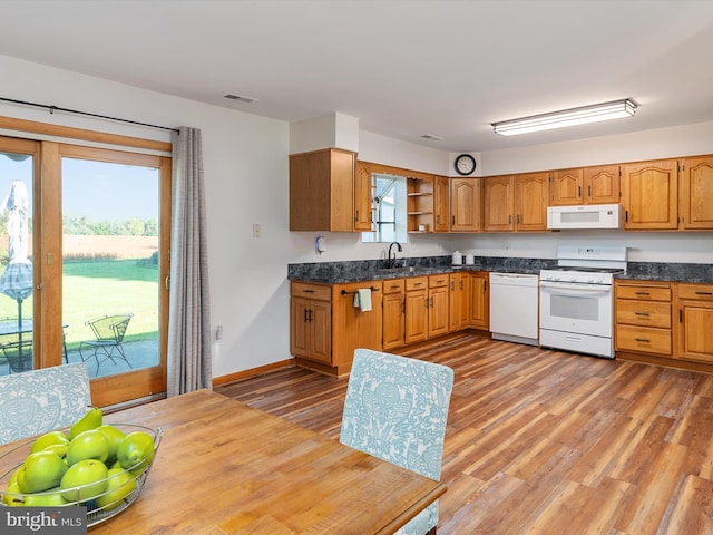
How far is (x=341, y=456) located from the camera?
49.3 inches

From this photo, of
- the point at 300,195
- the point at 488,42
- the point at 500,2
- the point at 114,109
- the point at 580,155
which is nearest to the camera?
the point at 500,2

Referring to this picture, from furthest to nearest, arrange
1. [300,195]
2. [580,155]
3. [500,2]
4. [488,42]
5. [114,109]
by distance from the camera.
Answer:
1. [580,155]
2. [300,195]
3. [114,109]
4. [488,42]
5. [500,2]

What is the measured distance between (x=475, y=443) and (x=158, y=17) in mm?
3124

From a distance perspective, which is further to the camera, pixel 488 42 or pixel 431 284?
pixel 431 284

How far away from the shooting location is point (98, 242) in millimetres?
3572

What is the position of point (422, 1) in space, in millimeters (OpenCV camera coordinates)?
(330, -1325, 2344)

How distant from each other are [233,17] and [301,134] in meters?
2.16

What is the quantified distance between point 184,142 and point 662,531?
389 cm

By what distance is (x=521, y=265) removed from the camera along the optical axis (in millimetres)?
6293

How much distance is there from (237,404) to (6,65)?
9.63ft

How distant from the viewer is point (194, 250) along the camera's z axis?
380 centimetres

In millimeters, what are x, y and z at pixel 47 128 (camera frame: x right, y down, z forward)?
(-2105, -944, 3201)

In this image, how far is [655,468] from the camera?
2.70 meters

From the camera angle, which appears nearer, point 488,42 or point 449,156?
point 488,42

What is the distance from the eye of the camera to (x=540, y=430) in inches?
128

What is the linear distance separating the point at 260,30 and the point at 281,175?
82.1 inches

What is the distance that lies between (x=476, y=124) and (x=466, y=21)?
233cm

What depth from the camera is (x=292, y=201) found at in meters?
4.75

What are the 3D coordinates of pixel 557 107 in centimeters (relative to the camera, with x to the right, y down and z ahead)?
(180, -143, 421)

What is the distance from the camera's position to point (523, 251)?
6.32 m

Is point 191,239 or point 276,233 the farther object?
point 276,233

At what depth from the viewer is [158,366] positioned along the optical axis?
3.92m
